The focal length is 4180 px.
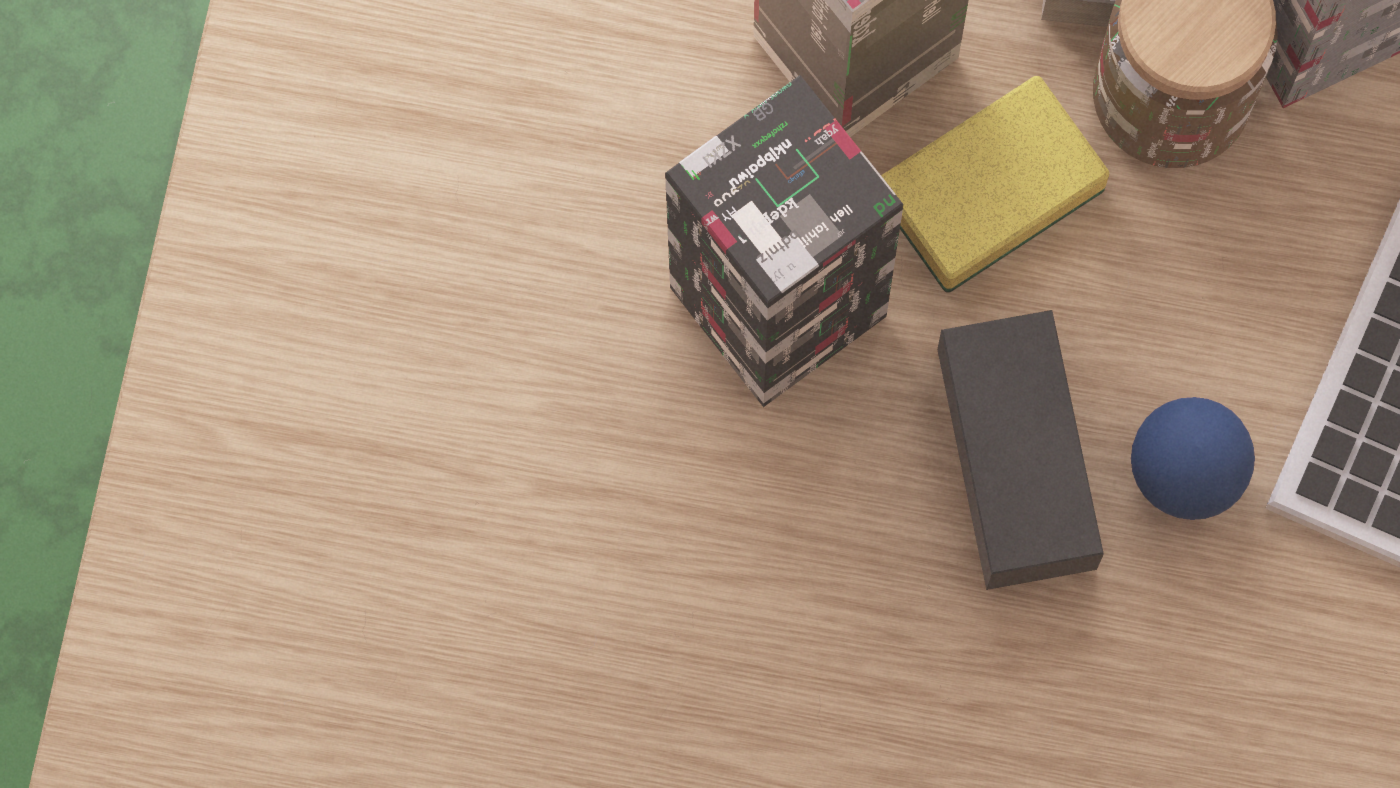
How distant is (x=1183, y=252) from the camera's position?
1983 mm

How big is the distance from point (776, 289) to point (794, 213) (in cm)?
3.5

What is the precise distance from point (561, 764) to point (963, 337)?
271 millimetres

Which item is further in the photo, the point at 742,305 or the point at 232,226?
the point at 232,226

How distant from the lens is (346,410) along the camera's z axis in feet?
6.451

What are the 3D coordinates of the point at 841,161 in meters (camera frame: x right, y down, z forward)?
(0.061, -0.100, 1.795)

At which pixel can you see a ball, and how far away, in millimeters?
(1192, 458), 1902 millimeters

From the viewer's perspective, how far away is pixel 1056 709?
6.335ft

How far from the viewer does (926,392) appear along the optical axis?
77.44 inches

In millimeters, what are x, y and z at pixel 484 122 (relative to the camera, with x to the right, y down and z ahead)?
(-103, -130, 2000)

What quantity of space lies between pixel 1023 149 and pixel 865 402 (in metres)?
0.140

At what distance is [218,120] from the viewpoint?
200.0 cm

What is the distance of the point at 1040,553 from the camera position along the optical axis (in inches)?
75.18

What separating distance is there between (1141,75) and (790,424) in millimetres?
234

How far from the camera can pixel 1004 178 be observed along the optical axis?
1.963 meters

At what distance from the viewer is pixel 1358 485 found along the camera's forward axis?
1.938 m

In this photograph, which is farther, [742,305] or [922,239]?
[922,239]
